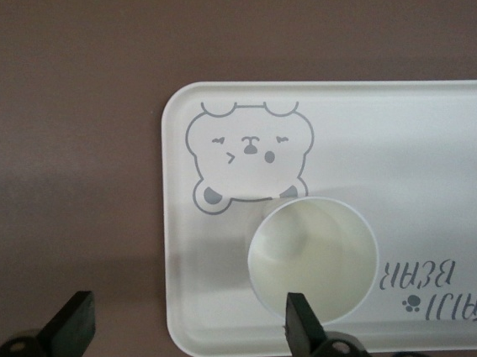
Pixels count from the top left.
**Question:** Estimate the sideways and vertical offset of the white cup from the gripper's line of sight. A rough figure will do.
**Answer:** Go 10 cm right and 0 cm up.

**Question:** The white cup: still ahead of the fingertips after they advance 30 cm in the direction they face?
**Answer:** No.

